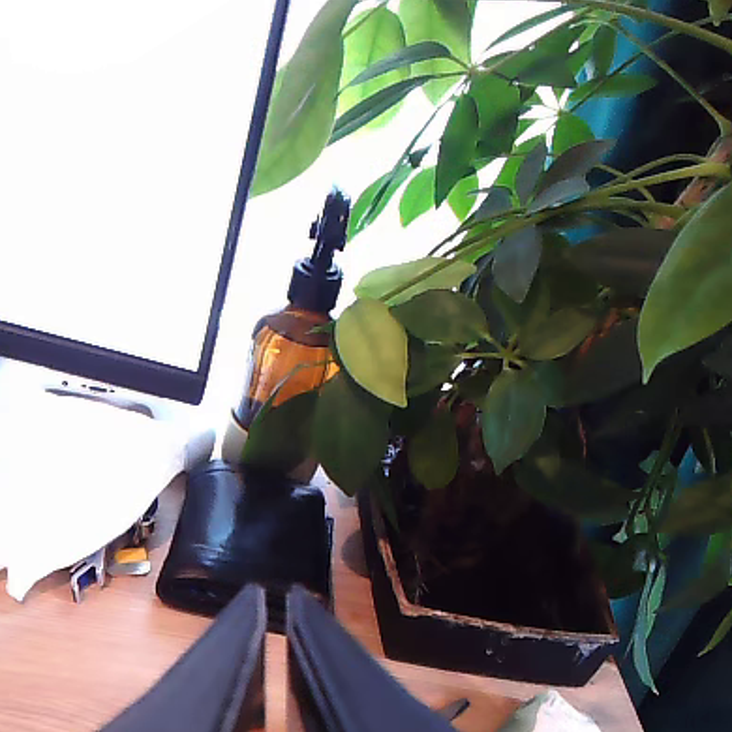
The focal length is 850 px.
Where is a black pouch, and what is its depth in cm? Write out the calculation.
Pixel: (252, 526)
Edge pixels: (178, 529), (329, 567)
Size in pixels = √((329 − 178)² + (567 − 529)²) = 156 px
Physical size ≈ 8.8 cm
Depth = focal length × physical size ÷ size in pixels = 850 × 8.8 ÷ 156 = 47.9 cm
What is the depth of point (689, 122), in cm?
48.8
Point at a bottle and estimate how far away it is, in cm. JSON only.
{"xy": [293, 363], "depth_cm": 50.9}
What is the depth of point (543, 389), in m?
0.367
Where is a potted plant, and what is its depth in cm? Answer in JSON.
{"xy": [614, 351], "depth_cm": 35.2}
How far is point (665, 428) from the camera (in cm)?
38.2
